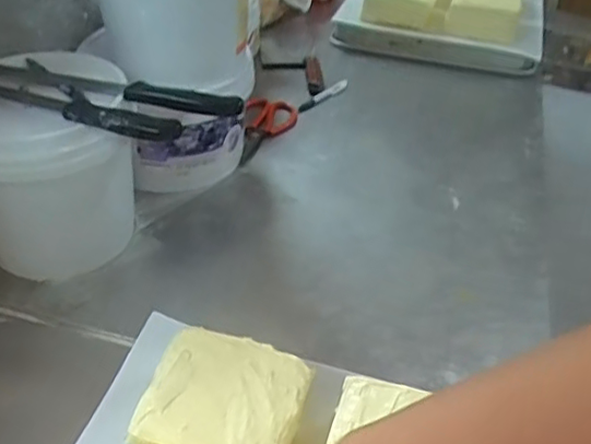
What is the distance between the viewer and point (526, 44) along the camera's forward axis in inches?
44.46

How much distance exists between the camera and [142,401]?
533 millimetres

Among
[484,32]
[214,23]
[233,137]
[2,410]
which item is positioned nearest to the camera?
[2,410]

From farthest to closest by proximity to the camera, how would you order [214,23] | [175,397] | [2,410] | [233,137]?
[233,137] > [214,23] > [2,410] > [175,397]

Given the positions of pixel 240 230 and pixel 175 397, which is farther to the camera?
pixel 240 230

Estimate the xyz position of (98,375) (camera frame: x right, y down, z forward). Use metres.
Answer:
(-0.192, 0.150, 0.665)

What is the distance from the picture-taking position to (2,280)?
735mm

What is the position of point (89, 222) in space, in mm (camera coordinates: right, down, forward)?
(-214, 0, 699)

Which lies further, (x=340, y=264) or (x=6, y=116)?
(x=340, y=264)

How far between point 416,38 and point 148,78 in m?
0.528

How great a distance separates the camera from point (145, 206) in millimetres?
871

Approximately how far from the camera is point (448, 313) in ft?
2.442

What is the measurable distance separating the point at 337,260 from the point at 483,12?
22.76 inches

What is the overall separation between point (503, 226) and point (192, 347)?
0.465 m

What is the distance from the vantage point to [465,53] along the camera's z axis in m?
1.143

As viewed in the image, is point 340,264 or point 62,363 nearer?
point 62,363

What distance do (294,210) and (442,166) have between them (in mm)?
238

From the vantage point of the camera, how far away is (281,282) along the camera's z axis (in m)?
0.761

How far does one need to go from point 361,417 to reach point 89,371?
0.289 m

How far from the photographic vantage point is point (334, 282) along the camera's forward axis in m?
0.762

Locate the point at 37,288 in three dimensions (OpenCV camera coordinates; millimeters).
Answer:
(-278, 71, 730)

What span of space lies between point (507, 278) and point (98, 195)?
47.6 centimetres

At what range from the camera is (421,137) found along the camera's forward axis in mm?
1005
